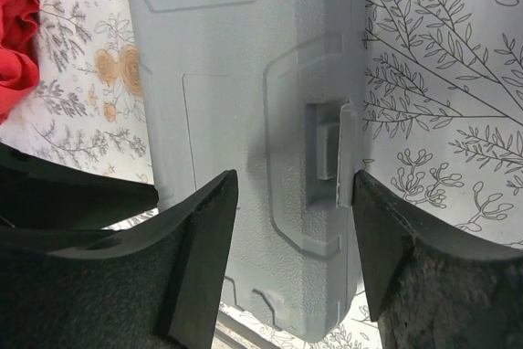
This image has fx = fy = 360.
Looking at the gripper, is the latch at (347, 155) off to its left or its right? right
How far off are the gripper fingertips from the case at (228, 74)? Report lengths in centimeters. 5.2
